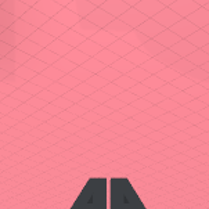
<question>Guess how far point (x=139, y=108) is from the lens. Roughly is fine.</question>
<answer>In this image, the depth of point (x=139, y=108) is roughly 320 mm.</answer>
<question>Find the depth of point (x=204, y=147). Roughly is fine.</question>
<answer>Point (x=204, y=147) has a depth from the camera of 357 mm.</answer>
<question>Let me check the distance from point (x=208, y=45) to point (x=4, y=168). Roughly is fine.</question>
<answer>The segment joining point (x=208, y=45) and point (x=4, y=168) has a length of 215 mm.</answer>
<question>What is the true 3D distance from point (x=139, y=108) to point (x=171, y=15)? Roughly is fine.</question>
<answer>Point (x=139, y=108) and point (x=171, y=15) are 88 mm apart.</answer>
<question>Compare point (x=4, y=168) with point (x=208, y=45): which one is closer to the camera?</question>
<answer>Of point (x=4, y=168) and point (x=208, y=45), the lower depth value goes to point (x=208, y=45).</answer>
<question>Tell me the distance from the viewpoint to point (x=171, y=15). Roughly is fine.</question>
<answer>From the lens, point (x=171, y=15) is about 244 mm away.</answer>
